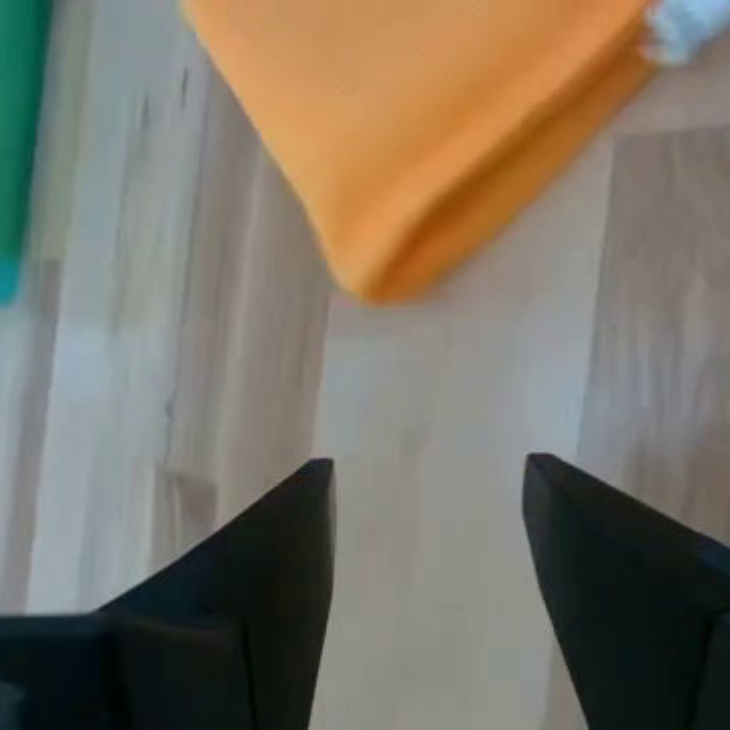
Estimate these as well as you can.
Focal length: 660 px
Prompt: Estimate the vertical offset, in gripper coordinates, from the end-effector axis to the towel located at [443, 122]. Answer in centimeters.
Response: up: 5.8 cm

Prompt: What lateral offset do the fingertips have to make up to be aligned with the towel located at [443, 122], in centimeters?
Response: right: 1.1 cm

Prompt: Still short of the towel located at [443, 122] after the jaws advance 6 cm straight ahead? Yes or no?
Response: yes

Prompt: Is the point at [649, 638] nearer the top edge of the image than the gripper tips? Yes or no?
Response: no

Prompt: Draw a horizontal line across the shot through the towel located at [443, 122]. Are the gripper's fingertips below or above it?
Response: below

